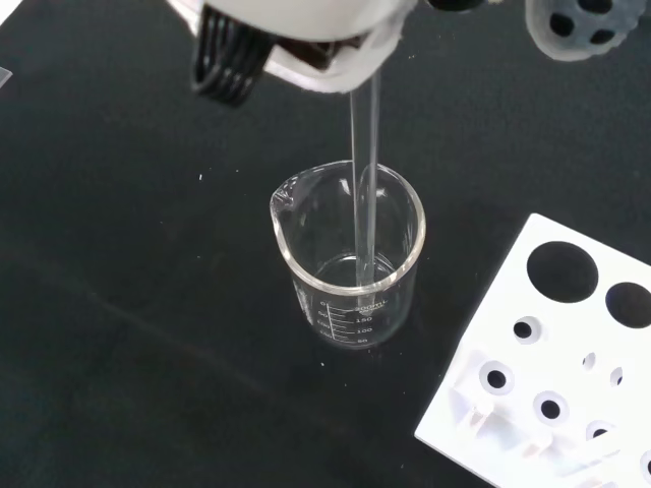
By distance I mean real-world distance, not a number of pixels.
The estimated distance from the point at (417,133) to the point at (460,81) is 52 mm.
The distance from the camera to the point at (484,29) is 447 mm.
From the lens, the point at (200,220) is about 395 mm away.
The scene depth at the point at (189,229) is 392 mm.
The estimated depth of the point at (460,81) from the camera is 429 mm.
